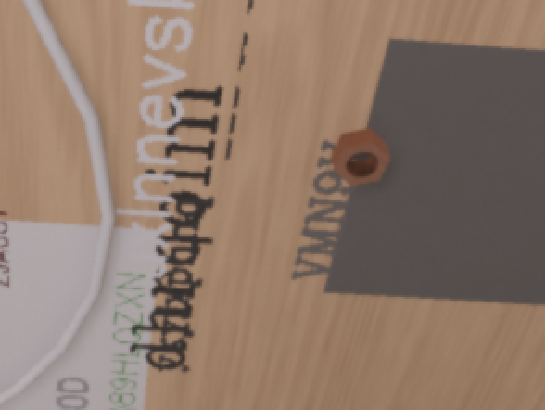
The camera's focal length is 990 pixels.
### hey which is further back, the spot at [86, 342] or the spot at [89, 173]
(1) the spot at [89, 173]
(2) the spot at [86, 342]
2

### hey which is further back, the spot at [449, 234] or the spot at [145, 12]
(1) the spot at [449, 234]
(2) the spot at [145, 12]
1

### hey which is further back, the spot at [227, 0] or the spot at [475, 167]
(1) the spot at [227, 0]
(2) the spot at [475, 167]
2

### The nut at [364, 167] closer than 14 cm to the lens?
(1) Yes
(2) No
2

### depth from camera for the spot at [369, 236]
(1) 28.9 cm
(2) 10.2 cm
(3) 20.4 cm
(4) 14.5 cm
1

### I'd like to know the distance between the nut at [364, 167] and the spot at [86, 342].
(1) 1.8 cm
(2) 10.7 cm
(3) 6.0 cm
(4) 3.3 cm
2

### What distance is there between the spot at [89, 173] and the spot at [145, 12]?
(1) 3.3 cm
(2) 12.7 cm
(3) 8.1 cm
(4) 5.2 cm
4

